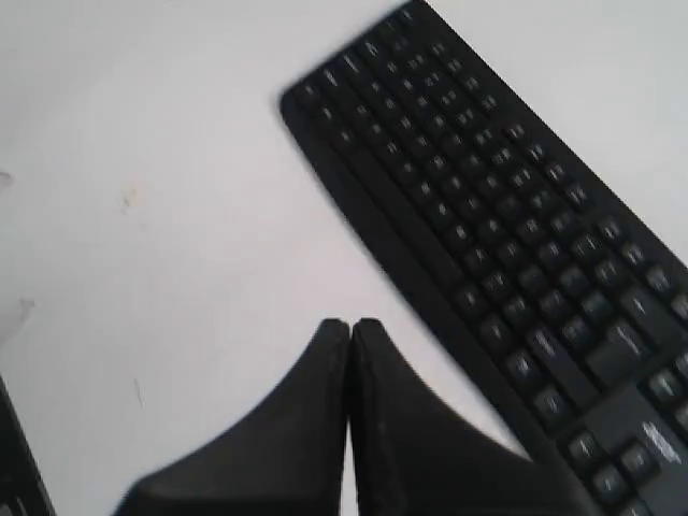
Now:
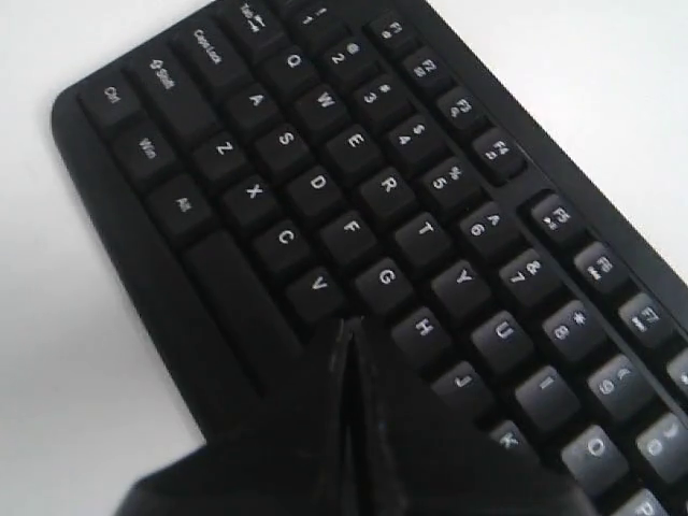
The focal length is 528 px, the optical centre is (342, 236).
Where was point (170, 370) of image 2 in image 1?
[342, 208]
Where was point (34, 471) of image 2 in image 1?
[285, 253]
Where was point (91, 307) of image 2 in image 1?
[303, 187]
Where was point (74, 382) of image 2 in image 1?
[298, 217]
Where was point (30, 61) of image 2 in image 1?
[263, 78]
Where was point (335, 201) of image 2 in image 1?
[414, 130]
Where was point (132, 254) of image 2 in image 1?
[322, 160]
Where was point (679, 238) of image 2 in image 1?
[590, 141]
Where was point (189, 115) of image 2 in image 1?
[344, 96]
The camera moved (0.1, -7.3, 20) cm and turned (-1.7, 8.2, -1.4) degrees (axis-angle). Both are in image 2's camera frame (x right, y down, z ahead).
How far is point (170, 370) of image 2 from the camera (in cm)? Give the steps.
Same point in image 1: (342, 208)
Lens distortion: small
Corrected for the turn = (342, 208) rotated by (1.7, -8.2, 1.4) degrees = (267, 191)
Shift in y = 191 - 370 = -179 px
Pixels from centre = 191 - 236 = -45 px
Depth = (focal length × move down - pixels from centre × move ahead) / shift = (528 × (-7.3) - (-45) × 20) / (-179) = (-3854.4 - (-900)) / (-179) = -2954.4 / (-179) = 16.5 cm
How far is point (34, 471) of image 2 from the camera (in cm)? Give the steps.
Same point in image 1: (285, 253)
Lens distortion: small
Corrected for the turn = (285, 253) rotated by (1.7, -8.2, 1.4) degrees = (207, 235)
Shift in y = 235 - 471 = -236 px
Pixels from centre = 235 - 236 = -1 px
Depth = (focal length × move down - pixels from centre × move ahead) / shift = (528 × (-7.3) - (-1) × 20) / (-236) = (-3854.4 - (-20)) / (-236) = -3834.4 / (-236) = 16.2 cm
